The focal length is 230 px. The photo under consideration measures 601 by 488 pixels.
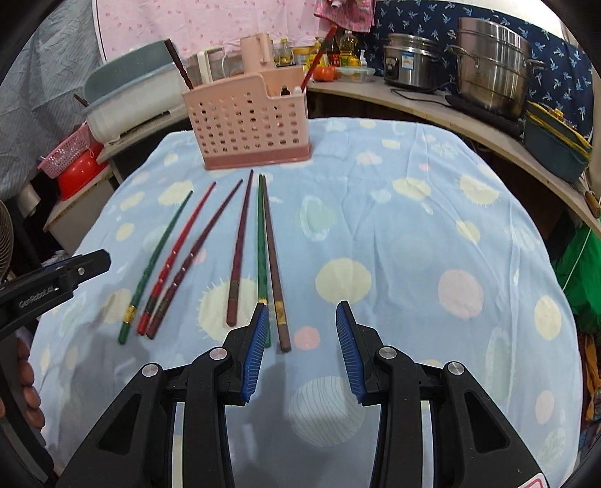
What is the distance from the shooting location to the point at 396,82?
0.711 metres

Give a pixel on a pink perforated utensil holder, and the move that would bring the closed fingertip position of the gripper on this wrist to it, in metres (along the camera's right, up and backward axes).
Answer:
[247, 124], offset (-0.081, 0.223, -0.168)

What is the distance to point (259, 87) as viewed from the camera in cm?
25.2

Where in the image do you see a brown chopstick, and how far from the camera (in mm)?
(274, 262), 209 mm

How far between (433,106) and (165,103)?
873 mm

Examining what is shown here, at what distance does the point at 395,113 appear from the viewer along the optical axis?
563 mm

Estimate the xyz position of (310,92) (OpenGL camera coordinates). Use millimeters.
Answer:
(33, 670, -807)

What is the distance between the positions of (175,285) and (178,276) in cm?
1.0

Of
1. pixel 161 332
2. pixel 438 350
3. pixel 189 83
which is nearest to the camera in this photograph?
pixel 438 350

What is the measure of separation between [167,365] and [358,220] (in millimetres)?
224

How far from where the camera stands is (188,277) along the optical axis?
0.682 feet

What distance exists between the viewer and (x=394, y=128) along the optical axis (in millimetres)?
398

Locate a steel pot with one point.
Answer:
(495, 71)

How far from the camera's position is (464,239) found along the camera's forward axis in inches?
7.85

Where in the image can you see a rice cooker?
(413,63)

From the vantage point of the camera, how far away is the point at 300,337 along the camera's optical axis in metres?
0.162

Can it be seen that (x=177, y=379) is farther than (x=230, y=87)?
No

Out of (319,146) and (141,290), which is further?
(319,146)

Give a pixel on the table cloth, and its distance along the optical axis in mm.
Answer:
(413, 225), 222 mm

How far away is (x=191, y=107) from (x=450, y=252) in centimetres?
39.5

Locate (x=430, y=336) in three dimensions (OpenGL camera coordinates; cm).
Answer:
(9.6, -6.3, -14.8)

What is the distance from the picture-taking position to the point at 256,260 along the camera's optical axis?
0.215m
